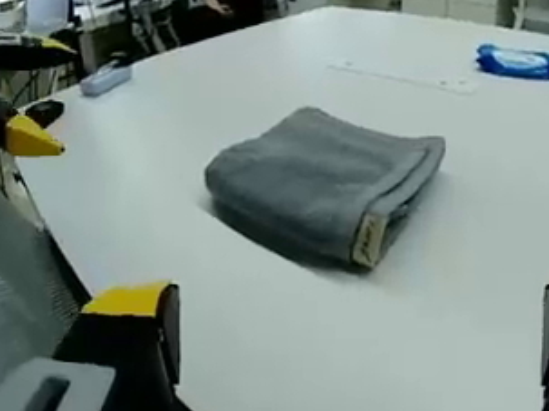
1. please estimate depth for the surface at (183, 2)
around 222.1 cm
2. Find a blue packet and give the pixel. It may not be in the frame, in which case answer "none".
(520, 62)
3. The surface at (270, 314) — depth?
around 27.1 cm
